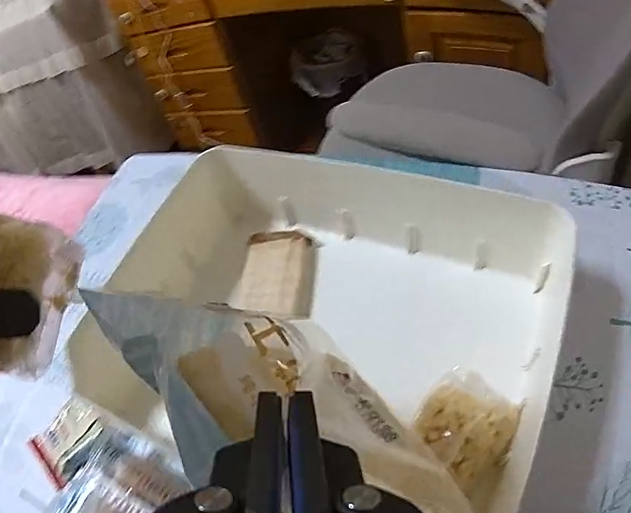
How far away does the point at (123, 454) sit from the point where this was shot in millimetres? Spell it out.
two hundred ninety-one millimetres
Roughly how far is the bin at (562, 245) from the pale noodle-like snack at (471, 420) in the actual scene in millimetres? Spell it out.
one hundred thirty-four millimetres
Is the point at (302, 282) further back in the scene than the pale noodle-like snack at (471, 420)? Return a boolean.
true
What distance is the bin at (562, 245) from the camera at in millimetres? Spell it out.
two hundred ninety-four millimetres
How big is the depth gap between the point at (43, 448) and the point at (594, 434) in millimetres? Spell it out.
seventy-five millimetres
please estimate depth for the point at (196, 14)
Give it in millimetres. Spell it out.
one thousand eighty-six millimetres
For this image, determine the depth of the point at (237, 93). Give it in millimetres. Spell it out.
one thousand two hundred eighty-one millimetres
